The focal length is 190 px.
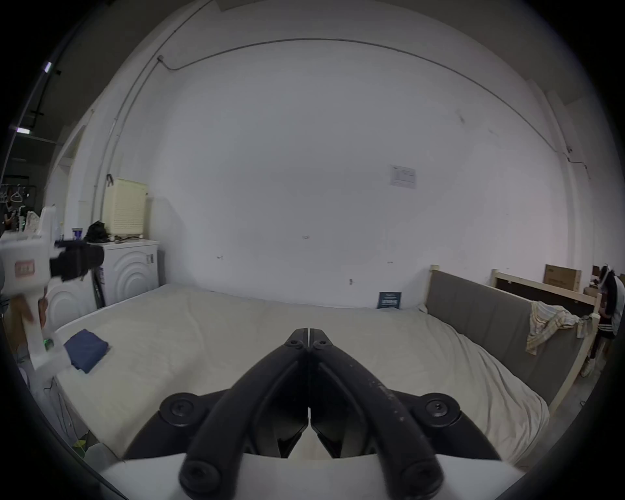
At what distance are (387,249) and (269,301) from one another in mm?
891

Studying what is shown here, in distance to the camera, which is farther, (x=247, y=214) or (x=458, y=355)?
(x=247, y=214)

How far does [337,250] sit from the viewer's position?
4.119ft

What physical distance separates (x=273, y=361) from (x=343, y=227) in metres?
1.21

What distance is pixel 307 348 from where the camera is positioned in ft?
0.28

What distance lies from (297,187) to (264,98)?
0.91 m

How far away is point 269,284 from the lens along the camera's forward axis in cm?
129.0

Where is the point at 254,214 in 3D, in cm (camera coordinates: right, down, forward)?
(-41.6, -25.8, 126.7)

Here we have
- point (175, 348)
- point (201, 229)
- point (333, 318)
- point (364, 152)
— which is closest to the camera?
point (175, 348)

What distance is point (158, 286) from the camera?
47.54 inches

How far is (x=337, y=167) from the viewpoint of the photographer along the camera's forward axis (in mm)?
1217

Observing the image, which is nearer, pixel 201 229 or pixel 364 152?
pixel 364 152

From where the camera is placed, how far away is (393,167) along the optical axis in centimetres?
119.6

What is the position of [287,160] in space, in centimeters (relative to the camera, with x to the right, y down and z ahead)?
(-18.0, -65.2, 122.9)

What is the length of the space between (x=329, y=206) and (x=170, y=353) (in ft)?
3.96

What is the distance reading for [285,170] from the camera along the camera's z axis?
1236 mm

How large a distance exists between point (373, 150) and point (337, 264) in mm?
885

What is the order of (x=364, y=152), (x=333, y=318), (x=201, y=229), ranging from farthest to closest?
(x=201, y=229)
(x=364, y=152)
(x=333, y=318)

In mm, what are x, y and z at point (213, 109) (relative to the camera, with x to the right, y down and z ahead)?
(-918, -1304, 1218)

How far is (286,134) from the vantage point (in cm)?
121.4

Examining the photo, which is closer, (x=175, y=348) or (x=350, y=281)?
(x=175, y=348)

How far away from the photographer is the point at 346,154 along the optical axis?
3.959 ft

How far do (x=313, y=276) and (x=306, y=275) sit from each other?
48 mm
